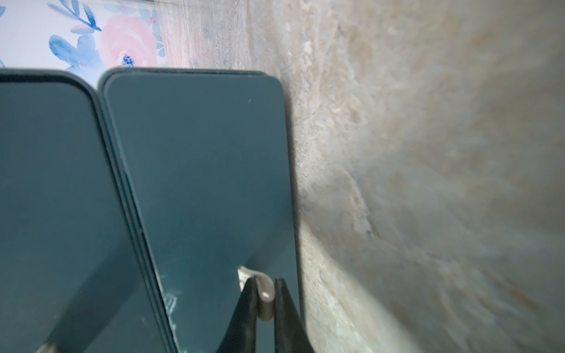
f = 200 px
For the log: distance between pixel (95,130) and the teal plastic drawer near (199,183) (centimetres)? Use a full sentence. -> As the crow flies, pixel (95,130) to the teal plastic drawer near (199,183) is 3.9 centimetres.
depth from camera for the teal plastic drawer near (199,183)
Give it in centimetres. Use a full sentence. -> The distance between the lens and the teal plastic drawer near (199,183) is 8.4 centimetres.
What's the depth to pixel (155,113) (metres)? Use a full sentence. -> Pixel (155,113) appears at a camera distance of 0.073 metres.
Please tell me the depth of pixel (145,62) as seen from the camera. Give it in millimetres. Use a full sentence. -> In camera coordinates, pixel (145,62) has a depth of 500 millimetres.
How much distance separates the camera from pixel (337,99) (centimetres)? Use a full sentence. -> Pixel (337,99) lies at roughly 7.7 centimetres from the camera.
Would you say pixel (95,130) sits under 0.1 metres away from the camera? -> Yes
